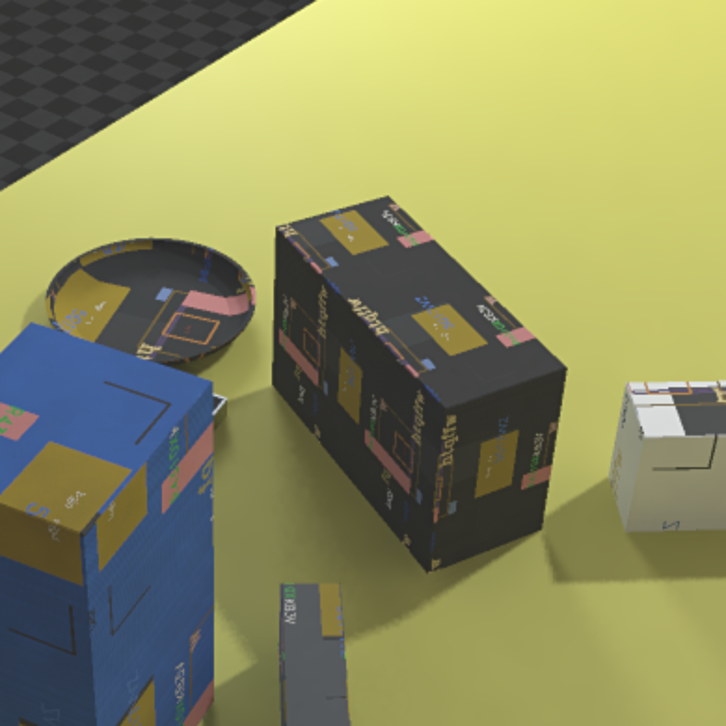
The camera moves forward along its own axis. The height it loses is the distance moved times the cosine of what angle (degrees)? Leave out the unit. 52
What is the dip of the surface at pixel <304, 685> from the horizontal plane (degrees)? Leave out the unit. 0
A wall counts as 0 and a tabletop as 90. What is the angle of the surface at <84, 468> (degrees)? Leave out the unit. 90
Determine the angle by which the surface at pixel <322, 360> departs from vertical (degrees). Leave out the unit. 0
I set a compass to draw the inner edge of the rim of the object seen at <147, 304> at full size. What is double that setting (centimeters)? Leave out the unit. 15
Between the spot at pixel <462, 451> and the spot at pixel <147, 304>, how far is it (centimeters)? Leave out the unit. 35
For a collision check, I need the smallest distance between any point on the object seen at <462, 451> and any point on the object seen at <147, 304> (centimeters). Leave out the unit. 4
